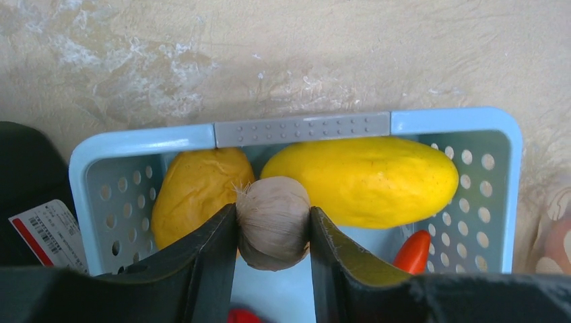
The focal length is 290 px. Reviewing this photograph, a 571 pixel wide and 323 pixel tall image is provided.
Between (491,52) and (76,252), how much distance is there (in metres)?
0.314

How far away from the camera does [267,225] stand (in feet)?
0.412

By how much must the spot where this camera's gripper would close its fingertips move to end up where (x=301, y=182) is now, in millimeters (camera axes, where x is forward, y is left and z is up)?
(14, -14, 13)

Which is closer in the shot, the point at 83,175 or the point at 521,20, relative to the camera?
the point at 83,175

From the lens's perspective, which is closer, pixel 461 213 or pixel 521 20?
pixel 461 213

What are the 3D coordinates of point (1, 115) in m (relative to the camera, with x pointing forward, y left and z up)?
(0.195, 0.195, 0.032)

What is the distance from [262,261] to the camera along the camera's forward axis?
0.428ft

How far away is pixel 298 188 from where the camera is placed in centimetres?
14.0

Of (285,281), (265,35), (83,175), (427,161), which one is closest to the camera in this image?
(83,175)

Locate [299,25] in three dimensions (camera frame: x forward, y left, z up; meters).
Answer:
(0.198, -0.007, 0.094)

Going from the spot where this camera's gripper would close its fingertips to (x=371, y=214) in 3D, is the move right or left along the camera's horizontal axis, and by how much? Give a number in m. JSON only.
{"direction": "right", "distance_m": 0.054}

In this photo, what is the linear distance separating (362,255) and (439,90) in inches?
6.97

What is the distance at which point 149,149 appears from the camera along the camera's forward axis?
12.7 cm

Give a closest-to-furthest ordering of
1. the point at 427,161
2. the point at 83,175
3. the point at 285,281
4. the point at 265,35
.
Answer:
1. the point at 83,175
2. the point at 427,161
3. the point at 265,35
4. the point at 285,281

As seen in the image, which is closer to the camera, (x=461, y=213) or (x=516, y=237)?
(x=461, y=213)

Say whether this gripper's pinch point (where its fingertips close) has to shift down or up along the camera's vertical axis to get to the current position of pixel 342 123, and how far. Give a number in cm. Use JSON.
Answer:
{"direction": "up", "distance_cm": 4.2}

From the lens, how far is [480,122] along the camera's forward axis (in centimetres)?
13.3

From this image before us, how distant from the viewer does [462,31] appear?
0.207 meters

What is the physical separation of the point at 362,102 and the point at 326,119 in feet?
0.308

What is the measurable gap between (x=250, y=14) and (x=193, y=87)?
0.063m

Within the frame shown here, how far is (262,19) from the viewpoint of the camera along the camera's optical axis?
19.6 centimetres

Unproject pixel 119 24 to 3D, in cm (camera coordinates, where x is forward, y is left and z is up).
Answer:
(19.0, 11.2, 9.1)

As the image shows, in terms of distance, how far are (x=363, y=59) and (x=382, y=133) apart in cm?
9.6

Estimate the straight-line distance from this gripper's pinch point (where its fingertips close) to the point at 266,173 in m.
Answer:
0.033

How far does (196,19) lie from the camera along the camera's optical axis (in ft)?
0.632

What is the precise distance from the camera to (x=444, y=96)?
0.215 m

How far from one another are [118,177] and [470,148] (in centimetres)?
19.4
